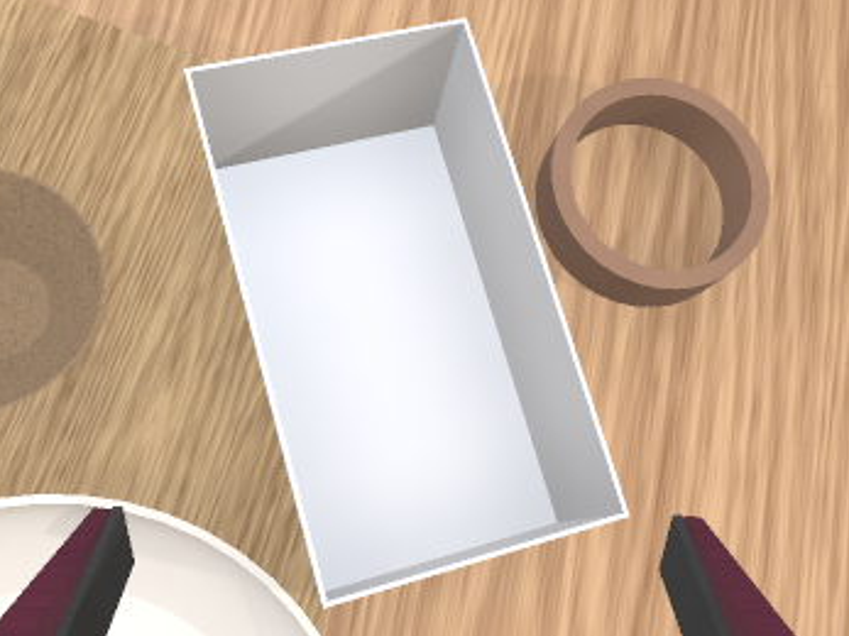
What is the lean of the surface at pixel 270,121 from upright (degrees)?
0
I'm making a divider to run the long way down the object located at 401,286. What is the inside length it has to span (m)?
0.17
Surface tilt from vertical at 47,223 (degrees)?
44
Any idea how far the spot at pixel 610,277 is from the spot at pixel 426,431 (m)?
0.09
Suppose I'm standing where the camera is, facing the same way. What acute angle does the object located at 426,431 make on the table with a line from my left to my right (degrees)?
74
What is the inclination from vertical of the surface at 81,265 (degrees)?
43
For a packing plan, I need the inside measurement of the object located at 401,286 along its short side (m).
0.09
